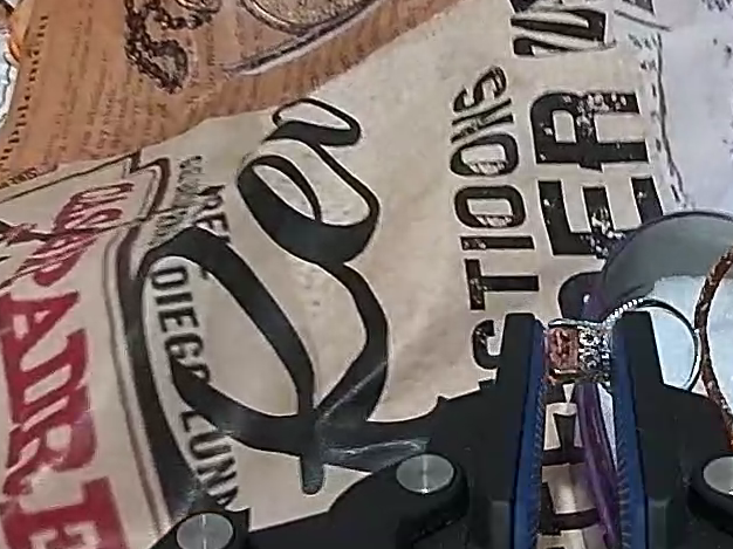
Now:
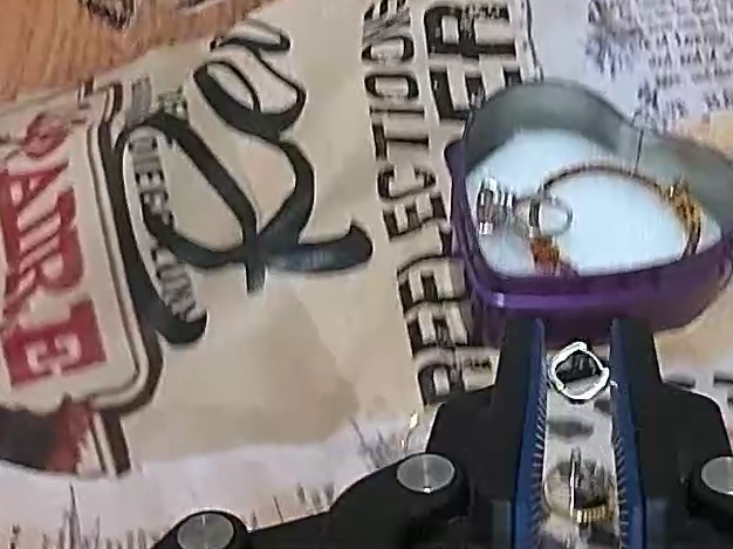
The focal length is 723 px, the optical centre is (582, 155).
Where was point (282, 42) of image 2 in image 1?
[352, 130]
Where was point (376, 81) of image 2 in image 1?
[469, 200]
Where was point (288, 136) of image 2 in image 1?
[357, 266]
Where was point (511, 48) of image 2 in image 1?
[641, 150]
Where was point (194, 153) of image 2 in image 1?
[236, 286]
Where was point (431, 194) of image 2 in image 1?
hidden
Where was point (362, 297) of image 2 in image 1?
hidden
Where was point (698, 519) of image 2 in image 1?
on the gripper
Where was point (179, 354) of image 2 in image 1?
out of view
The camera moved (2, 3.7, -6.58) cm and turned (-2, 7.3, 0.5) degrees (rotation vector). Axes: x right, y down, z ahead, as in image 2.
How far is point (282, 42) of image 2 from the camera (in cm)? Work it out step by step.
Match in image 1: (352, 130)
Lens distortion: too large to triangulate
Depth by eye: about 32.8 cm
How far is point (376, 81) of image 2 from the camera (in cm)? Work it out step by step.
Match in image 1: (469, 200)
Lens distortion: small
Corrected for the turn = (469, 200) rotated by (2, -7.3, -0.5) degrees = (373, 177)
Shift in y = 177 - 81 = 96 px
Pixels from centre = 177 - 155 = 22 px
Depth = (focal length * move down - pixels from centre * move ahead) / shift = (723 * 3.7 - 22 * (-6.58)) / 96 = (2675.1 - (-144.76)) / 96 = 2819.86 / 96 = 29.4 cm
